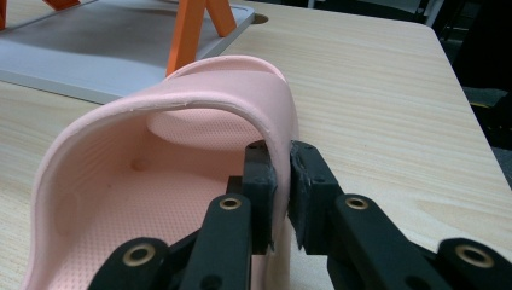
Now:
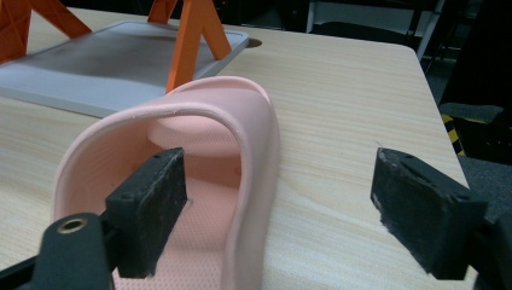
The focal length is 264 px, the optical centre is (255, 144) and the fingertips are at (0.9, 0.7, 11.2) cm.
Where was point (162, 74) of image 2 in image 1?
[160, 52]
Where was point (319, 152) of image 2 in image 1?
[340, 144]
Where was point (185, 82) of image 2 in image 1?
[188, 63]
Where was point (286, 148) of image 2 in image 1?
[304, 138]
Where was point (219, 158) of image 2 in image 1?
[229, 151]
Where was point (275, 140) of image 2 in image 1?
[296, 132]
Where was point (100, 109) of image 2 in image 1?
[91, 92]
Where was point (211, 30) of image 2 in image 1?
[216, 4]
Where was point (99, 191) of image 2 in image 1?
[93, 195]
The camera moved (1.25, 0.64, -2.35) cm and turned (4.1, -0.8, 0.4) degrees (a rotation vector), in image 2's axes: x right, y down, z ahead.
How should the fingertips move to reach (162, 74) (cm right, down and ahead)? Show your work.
In image 1: (160, 52)
Lens distortion: small
Corrected for the turn = (160, 52) rotated by (-4.1, 0.8, -0.4) degrees = (166, 74)
Shift in x = 166 - 162 = 4 px, too small to triangulate
Depth by eye ≈ 29.1 cm
Right of the camera = (x - centre x) · depth / focal length = (162 - 255) · 29.1 / 264 = -10.3 cm
Down from the camera = (y - centre y) · depth / focal length = (74 - 144) · 29.1 / 264 = -7.7 cm
Offset = (right, down, depth) - fingertips = (-10.3, -7.7, 29.1) - (0.9, 0.7, 11.2) = (-11.2, -8.4, 17.9) cm
Is that point where the fingertips would close? no
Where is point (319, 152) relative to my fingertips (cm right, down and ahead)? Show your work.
In image 1: (340, 144)
Lens distortion: small
Corrected for the turn = (340, 144) rotated by (-4.1, 0.8, -0.4) degrees = (344, 162)
Shift in x = 344 - 319 = 25 px
Pixels from centre = 344 - 255 = 89 px
Depth = (focal length · move right - pixels from centre · move ahead) / shift = (264 · 1.25 - 89 · (-2.35)) / 25 = (330 - (-209.15)) / 25 = 539.15 / 25 = 21.6 cm
Right of the camera = (x - centre x) · depth / focal length = (319 - 255) · 21.6 / 264 = 5.2 cm
Down from the camera = (y - centre y) · depth / focal length = (152 - 144) · 21.6 / 264 = 0.7 cm
Offset = (right, down, depth) - fingertips = (5.2, 0.7, 21.6) - (0.9, 0.7, 11.2) = (4.3, 0.0, 10.4) cm
Is that point where the fingertips would close? no
